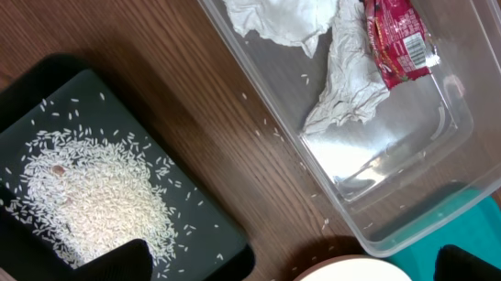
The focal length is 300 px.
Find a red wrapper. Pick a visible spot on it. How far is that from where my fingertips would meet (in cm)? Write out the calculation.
Where the fingertips would meet: pixel (291, 256), depth ≈ 9.5 cm
Red wrapper: pixel (396, 29), depth ≈ 28.3 cm
Forward = object depth − fingertip depth = 28.3 − 9.5 = 18.8 cm
Right of the fingertips ≈ 9.8 cm
Down from the fingertips ≈ -15.0 cm
Total distance = √(forward² + right² + down²) = √(18.8² + 9.8² + (-15.0)²) = 26.0 cm
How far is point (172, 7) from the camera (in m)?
0.287
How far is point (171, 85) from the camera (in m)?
0.300
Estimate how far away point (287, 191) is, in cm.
33.8
